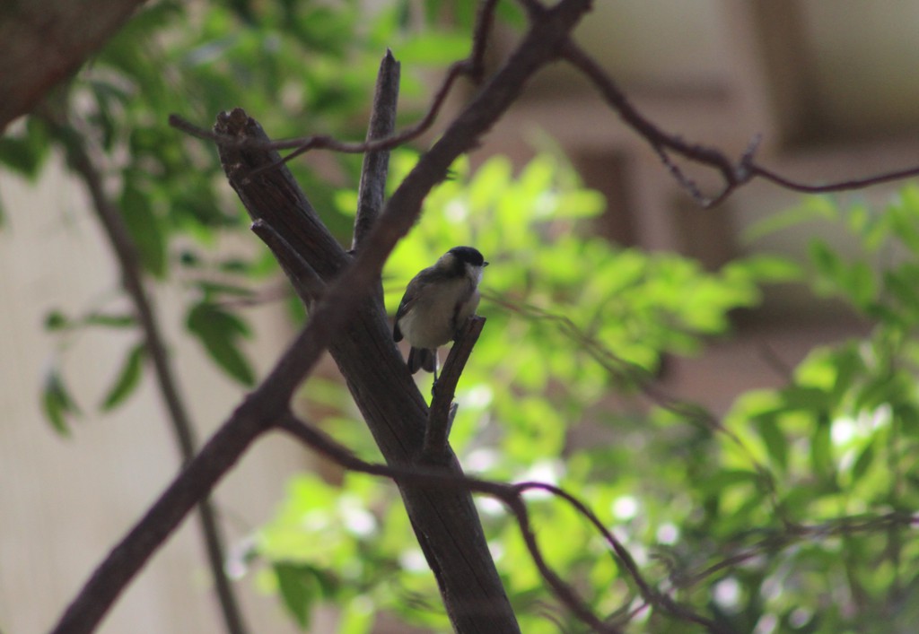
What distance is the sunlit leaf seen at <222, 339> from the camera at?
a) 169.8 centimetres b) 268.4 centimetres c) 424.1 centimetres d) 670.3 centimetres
a
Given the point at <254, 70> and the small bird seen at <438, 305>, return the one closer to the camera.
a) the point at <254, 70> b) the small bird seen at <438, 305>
b
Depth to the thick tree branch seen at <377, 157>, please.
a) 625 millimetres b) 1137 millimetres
b
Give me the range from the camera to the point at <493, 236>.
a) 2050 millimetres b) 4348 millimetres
a
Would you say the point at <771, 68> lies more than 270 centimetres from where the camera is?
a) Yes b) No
b
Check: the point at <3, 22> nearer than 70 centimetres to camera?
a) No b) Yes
a
